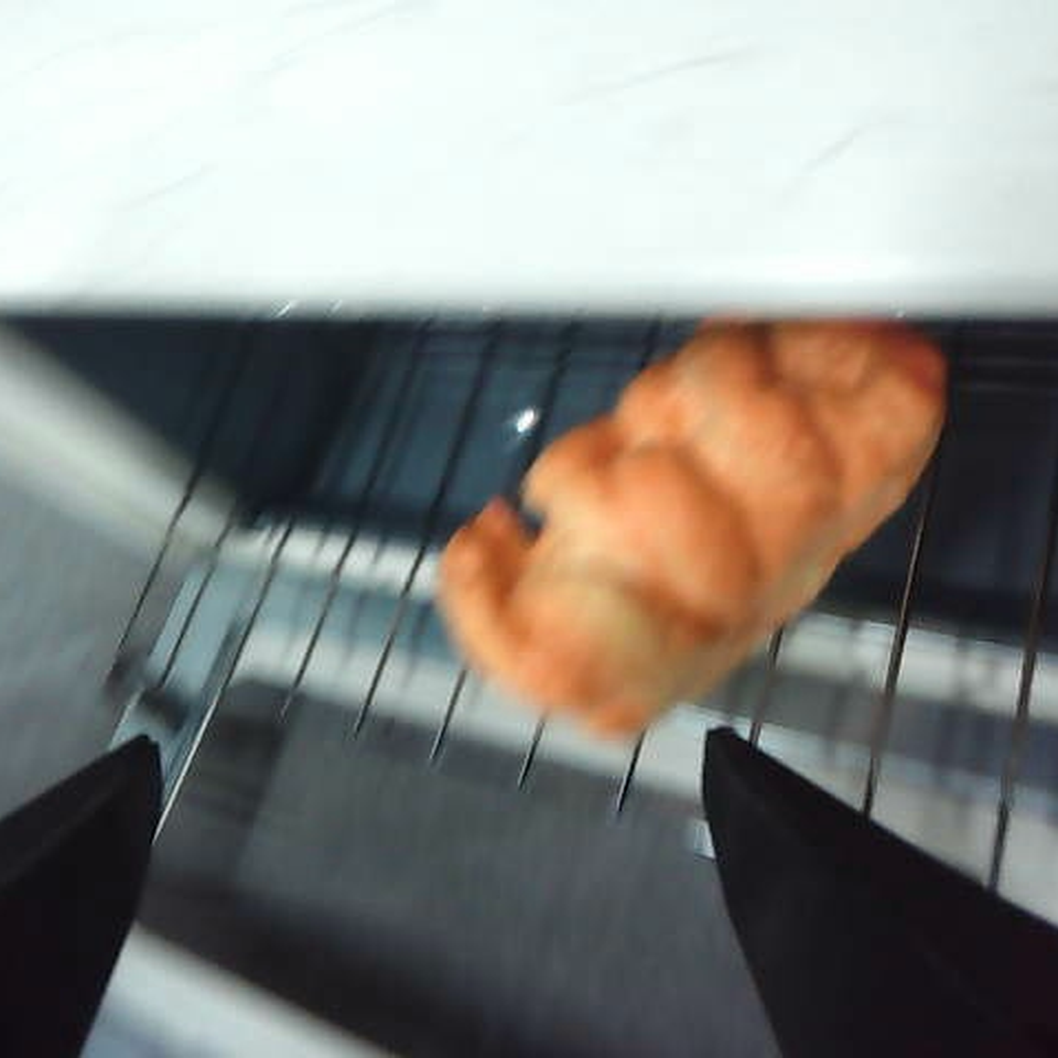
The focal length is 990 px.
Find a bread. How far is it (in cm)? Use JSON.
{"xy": [699, 519], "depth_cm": 18.0}
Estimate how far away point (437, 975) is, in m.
0.29
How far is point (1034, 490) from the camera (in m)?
0.26
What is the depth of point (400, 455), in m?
0.34
